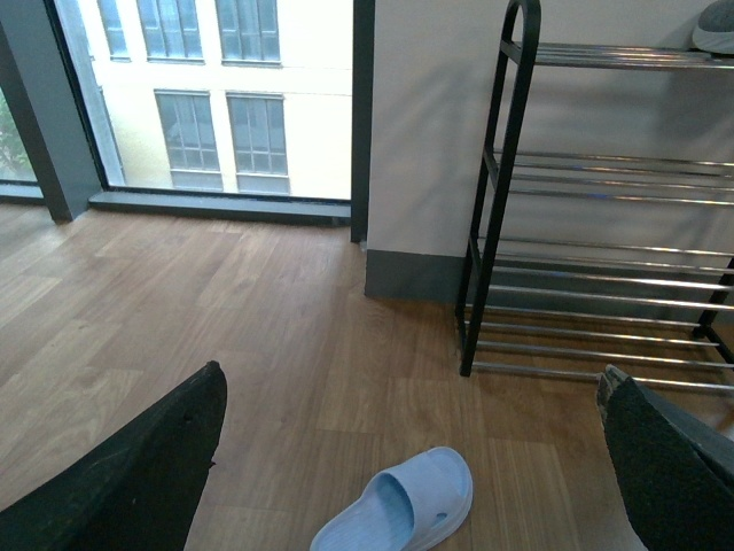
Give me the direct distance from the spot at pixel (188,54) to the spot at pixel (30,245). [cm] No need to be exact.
Around 69 centimetres, point to point.

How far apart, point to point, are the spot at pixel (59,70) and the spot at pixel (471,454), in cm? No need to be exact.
Roughly 145 centimetres in a straight line.

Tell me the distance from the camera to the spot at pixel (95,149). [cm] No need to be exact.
Maybe 141 centimetres.

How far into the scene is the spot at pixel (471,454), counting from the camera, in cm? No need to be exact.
Its depth is about 66 centimetres.

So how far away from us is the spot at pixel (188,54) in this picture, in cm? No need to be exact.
Close to 133 centimetres.

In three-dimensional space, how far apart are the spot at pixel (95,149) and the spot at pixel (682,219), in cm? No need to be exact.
I get 156 centimetres.

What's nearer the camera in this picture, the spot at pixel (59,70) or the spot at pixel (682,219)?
The spot at pixel (682,219) is closer.

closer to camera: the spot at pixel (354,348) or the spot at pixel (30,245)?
The spot at pixel (354,348).

